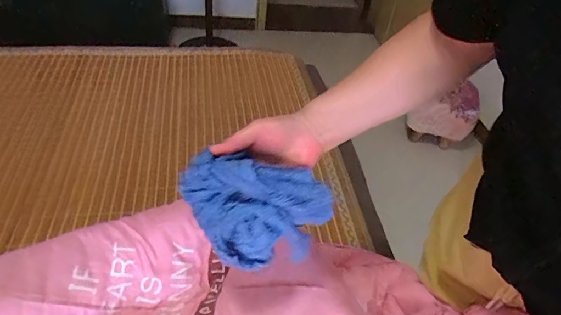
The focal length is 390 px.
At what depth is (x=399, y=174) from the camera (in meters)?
0.815

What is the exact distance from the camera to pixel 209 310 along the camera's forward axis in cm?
57.5

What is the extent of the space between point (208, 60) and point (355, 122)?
89.0 centimetres

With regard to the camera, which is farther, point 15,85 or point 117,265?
point 15,85

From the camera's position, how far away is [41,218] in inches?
43.18

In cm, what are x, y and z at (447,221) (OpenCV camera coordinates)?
(24.4, 9.4, 57.6)

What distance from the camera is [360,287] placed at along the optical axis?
2.213ft

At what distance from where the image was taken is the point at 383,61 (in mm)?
451

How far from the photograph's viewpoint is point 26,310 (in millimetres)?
524

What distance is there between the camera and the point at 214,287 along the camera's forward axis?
0.618 meters

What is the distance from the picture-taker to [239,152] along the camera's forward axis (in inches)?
17.59

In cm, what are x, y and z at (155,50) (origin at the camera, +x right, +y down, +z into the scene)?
(-42.4, -36.2, 132.9)

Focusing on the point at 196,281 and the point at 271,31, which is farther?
the point at 271,31

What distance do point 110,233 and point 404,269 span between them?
51.1 cm

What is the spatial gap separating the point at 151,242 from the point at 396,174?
49.4 cm

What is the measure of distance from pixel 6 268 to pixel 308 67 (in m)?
0.960

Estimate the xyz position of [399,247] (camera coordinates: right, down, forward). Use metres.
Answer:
(0.237, 0.179, 0.784)

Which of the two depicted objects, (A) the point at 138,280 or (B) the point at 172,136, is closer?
(A) the point at 138,280

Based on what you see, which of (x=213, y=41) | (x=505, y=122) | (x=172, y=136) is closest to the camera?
(x=505, y=122)

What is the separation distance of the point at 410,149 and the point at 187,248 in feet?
1.582

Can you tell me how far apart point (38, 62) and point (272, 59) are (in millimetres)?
707

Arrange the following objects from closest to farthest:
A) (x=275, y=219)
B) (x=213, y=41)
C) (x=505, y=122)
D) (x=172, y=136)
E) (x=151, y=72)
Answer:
(x=275, y=219)
(x=505, y=122)
(x=172, y=136)
(x=151, y=72)
(x=213, y=41)

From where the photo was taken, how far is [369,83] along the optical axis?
0.452 meters
